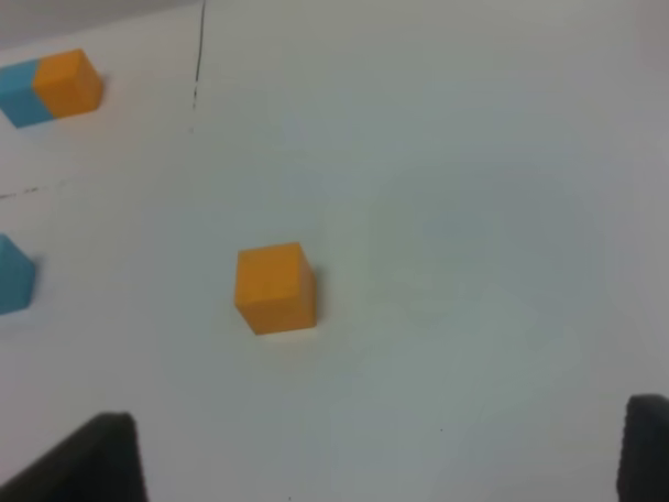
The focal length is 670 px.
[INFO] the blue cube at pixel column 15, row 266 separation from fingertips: 14.0 inches.
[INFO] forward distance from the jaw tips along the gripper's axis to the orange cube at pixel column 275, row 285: 8.6 inches.
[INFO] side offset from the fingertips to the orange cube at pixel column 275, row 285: 1.4 inches left.
